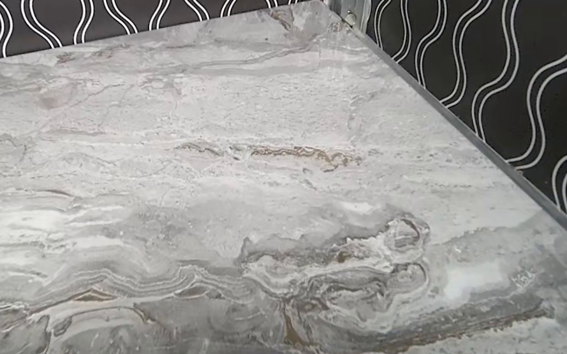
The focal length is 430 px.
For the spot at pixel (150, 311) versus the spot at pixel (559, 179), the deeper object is the spot at pixel (559, 179).
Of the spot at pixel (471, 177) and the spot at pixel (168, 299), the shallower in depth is the spot at pixel (168, 299).
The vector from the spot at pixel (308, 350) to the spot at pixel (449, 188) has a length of thirteen centimetres.
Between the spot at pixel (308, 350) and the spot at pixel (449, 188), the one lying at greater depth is the spot at pixel (449, 188).
